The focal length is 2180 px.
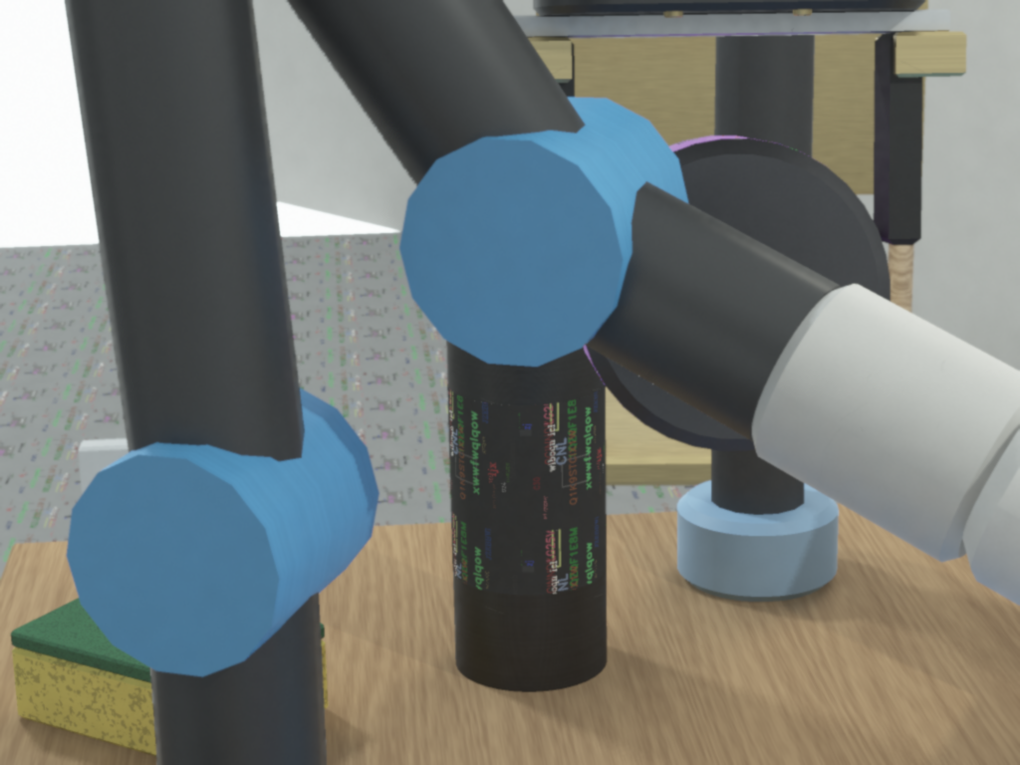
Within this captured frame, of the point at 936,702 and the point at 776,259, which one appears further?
the point at 936,702

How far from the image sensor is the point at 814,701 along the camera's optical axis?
2.700 feet

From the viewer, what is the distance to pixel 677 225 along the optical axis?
0.500 metres

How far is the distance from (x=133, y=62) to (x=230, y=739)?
16.0 centimetres

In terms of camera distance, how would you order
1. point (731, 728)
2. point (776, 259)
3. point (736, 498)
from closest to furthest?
point (776, 259)
point (731, 728)
point (736, 498)

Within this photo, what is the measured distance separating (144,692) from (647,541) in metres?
0.284

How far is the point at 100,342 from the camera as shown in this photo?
4.218 meters

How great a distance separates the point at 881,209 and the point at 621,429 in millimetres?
1564

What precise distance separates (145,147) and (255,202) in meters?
0.028

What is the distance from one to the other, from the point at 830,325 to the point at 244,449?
0.443 feet

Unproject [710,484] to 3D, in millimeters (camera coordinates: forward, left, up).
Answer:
(954, -88, -45)

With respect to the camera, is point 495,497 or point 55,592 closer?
point 495,497

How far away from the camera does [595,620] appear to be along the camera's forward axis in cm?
84.1

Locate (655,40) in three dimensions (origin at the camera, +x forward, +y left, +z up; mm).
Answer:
(2361, -158, 370)

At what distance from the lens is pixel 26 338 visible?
425.6 cm

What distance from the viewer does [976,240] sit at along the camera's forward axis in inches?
152.73

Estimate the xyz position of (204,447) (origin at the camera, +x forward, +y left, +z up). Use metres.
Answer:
(0.494, 0.069, -0.015)

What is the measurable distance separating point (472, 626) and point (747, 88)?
0.241 meters

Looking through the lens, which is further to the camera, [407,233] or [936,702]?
[936,702]

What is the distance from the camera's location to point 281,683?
1.697 ft

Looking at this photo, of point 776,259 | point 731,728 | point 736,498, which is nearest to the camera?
point 776,259

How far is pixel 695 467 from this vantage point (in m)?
2.080

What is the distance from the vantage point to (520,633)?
32.63 inches
